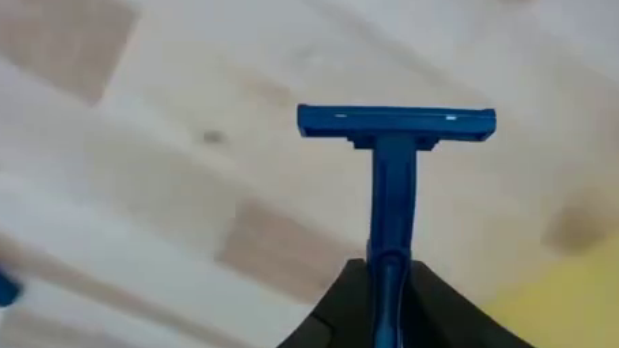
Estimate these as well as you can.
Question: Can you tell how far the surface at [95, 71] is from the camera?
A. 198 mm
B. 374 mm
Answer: A. 198 mm

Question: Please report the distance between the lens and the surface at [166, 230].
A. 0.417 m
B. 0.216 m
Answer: B. 0.216 m

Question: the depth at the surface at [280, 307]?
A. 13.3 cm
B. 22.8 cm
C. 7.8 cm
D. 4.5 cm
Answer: B. 22.8 cm

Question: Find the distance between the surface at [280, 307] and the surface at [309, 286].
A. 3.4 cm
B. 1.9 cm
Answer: B. 1.9 cm

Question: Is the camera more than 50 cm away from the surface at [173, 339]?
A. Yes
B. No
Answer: B. No

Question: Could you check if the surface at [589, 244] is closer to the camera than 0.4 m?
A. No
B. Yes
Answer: B. Yes

